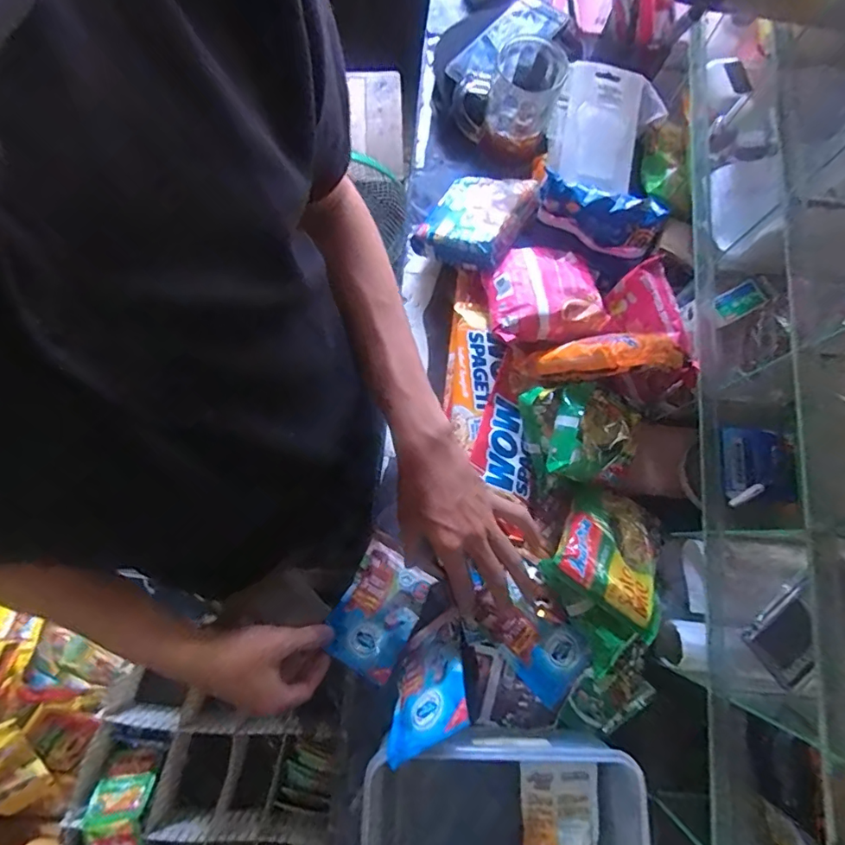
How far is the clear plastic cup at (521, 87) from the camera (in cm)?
59.7
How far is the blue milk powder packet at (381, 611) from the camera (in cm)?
54.4
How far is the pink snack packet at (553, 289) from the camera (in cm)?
54.3
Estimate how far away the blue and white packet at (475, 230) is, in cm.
59.6
